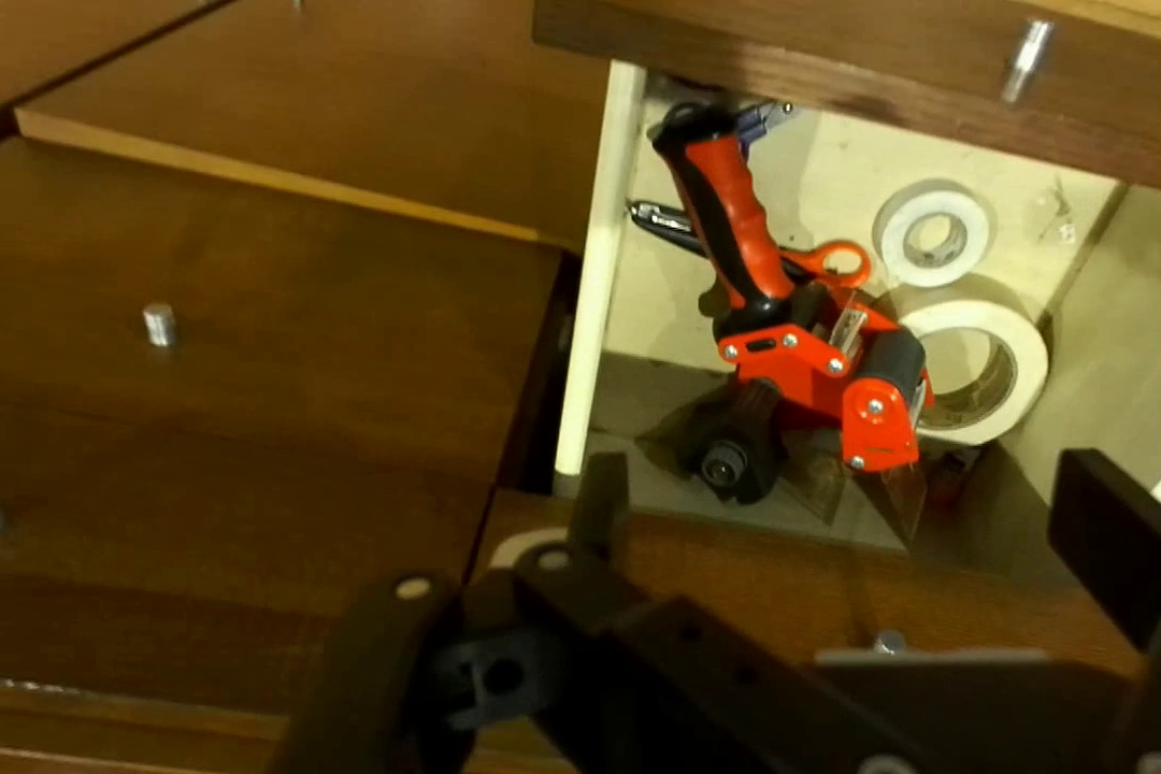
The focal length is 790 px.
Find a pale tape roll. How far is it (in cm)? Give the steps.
Pixel: (935, 267)
Edges: (884, 262), (980, 204)
Size in the image = sqrt((980 - 884)**2 + (262 - 204)**2) = 112 px
Actual size ~ 6.1 cm
Depth = focal length * actual size / size in the image = 790 * 6.1 / 112 = 43.0 cm
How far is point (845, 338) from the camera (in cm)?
43.1
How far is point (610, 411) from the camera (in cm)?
54.8
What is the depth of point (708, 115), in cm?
39.0
